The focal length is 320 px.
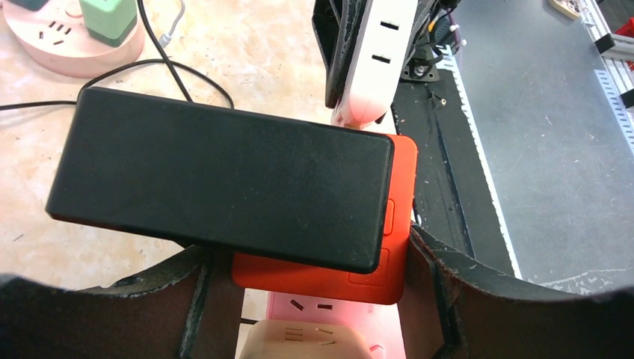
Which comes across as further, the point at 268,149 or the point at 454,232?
the point at 454,232

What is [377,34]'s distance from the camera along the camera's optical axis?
11.7cm

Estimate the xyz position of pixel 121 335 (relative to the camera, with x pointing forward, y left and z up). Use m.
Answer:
(0.053, 0.033, -0.026)

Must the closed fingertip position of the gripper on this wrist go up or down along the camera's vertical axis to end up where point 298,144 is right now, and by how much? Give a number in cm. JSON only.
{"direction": "up", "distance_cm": 2.7}

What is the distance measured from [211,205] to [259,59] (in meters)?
0.343

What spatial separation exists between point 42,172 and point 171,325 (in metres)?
0.284

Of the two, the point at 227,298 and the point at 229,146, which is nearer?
the point at 229,146

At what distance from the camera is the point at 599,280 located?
1.395 ft

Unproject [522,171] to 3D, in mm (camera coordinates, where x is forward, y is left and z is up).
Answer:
(448, -280, 11)

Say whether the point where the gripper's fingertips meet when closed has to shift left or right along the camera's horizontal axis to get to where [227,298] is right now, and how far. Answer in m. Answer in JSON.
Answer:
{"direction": "left", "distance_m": 0.030}

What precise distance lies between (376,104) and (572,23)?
76.2 cm

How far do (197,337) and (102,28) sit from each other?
0.296m

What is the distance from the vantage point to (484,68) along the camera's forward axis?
1.637 ft

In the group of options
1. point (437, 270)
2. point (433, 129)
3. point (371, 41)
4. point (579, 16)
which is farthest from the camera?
point (579, 16)

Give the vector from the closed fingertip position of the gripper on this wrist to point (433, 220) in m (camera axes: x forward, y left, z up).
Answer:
(0.227, -0.129, -0.028)

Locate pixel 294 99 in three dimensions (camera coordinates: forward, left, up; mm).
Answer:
(369, 32, 92)

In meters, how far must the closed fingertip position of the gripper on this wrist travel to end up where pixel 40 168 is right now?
0.260

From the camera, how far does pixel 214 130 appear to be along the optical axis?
0.219 ft

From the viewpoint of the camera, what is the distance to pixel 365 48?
4.60 inches

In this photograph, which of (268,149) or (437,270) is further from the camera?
(437,270)

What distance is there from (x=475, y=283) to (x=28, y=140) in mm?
346

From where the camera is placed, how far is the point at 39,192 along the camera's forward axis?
0.257 m

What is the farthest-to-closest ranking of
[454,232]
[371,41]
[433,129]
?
1. [433,129]
2. [454,232]
3. [371,41]

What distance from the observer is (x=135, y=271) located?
261 millimetres

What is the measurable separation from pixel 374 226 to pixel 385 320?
11.6 centimetres

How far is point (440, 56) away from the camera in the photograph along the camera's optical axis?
432 mm

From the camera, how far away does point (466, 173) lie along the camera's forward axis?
16.22 inches
